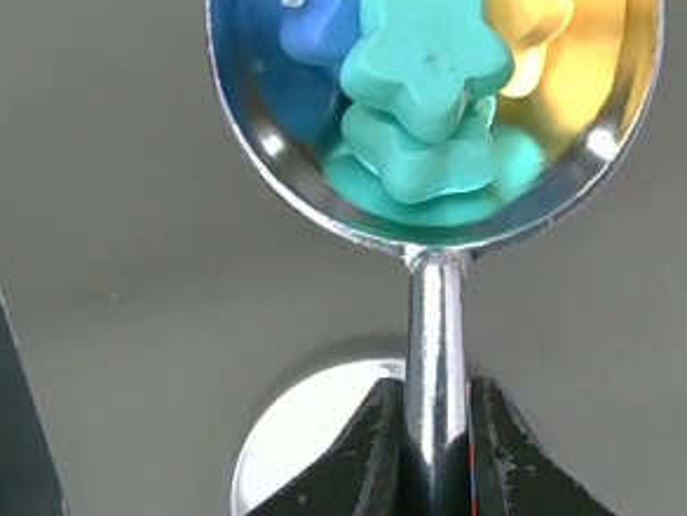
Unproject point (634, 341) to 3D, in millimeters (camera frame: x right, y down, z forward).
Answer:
(93, 27, 285)

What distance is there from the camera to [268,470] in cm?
27.9

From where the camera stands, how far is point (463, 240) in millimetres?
122

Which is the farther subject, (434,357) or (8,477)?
(8,477)

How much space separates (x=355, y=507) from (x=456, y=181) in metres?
0.05

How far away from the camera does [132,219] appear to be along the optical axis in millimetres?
257

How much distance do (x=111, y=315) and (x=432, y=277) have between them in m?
0.16

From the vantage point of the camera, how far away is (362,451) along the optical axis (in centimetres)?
11.6

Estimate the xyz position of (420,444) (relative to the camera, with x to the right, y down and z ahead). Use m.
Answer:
(0.010, 0.024, 0.116)

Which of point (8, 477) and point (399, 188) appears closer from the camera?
point (399, 188)

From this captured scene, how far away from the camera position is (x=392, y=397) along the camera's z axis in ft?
0.46

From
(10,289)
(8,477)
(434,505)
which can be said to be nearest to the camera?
(434,505)

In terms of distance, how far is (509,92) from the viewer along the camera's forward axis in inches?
4.85

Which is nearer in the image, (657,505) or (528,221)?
(528,221)

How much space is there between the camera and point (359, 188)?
0.408ft

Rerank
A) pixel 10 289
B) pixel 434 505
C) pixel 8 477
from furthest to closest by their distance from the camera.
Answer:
pixel 8 477 → pixel 10 289 → pixel 434 505

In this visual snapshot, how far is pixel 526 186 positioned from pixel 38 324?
0.18m

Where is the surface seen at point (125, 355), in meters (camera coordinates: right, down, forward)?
(-0.060, 0.028, 0.268)

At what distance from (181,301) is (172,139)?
46 mm

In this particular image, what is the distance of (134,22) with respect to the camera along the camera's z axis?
243 millimetres

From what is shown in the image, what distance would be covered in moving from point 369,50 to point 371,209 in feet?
0.07

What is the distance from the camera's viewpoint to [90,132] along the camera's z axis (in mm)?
250
